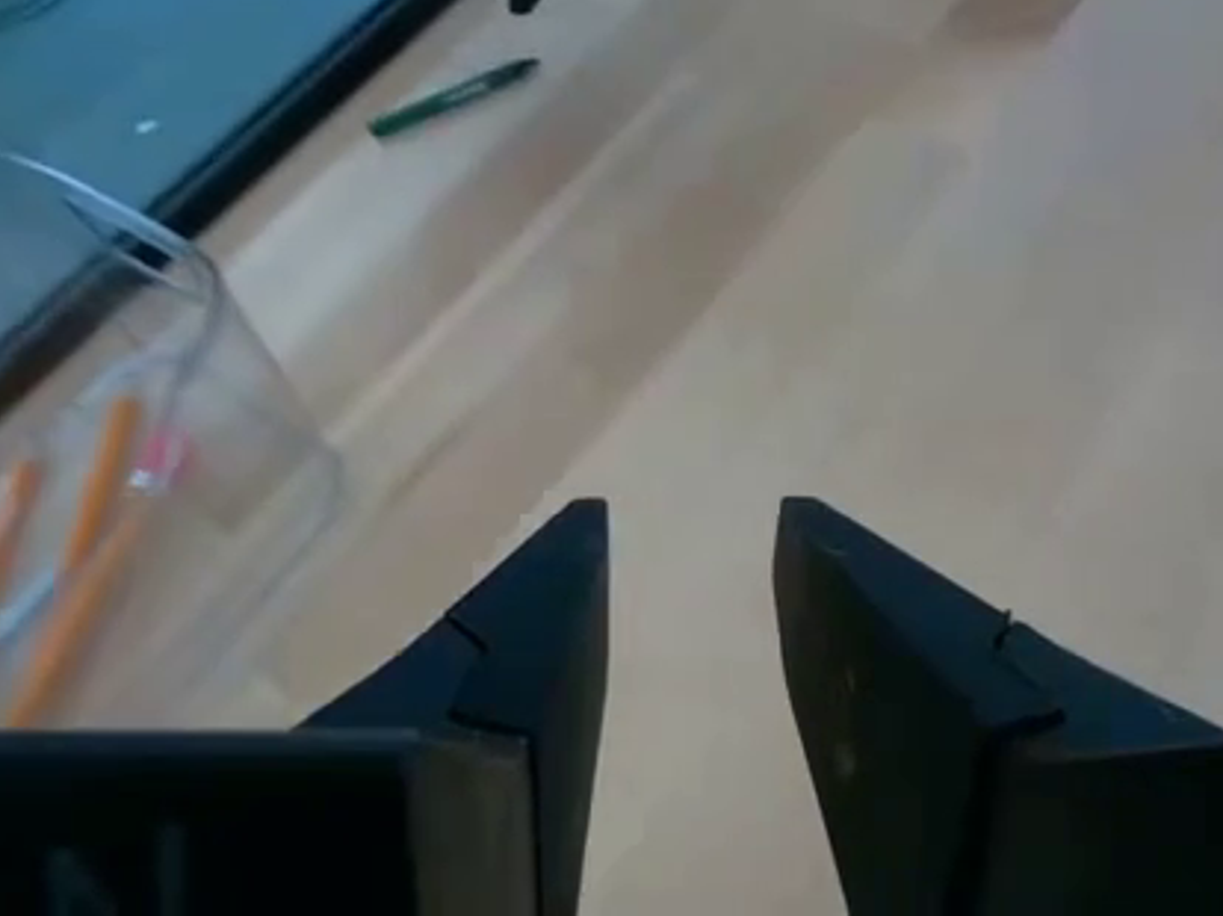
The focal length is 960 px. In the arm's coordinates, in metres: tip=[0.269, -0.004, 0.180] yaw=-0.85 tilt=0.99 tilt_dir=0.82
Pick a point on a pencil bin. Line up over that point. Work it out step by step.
Pencil bin: at (166, 394)
Where the gripper would land: (747, 872)
Offset right in the image ~ -0.231 m
Offset up in the image ~ 0.193 m
Image right, in the arm's axes = (cos(yaw), sin(yaw)) = (cos(-0.85), sin(-0.85)) = (0.660, -0.751)
Image up, in the arm's axes = (-sin(yaw), cos(yaw)) = (0.751, 0.660)
Move = offset right * image right + offset up * image up = -0.231 * (0.660, -0.751) + 0.193 * (0.751, 0.660) = (-0.008, 0.301) m
Target = tip + move = (0.269, -0.004) + (-0.008, 0.301) = (0.261, 0.297) m
Length of the move = sqrt((-0.008)**2 + 0.301**2) = 0.301 m
Already lined up (within 0.02 m)? 0.301 >= 0.02, so no
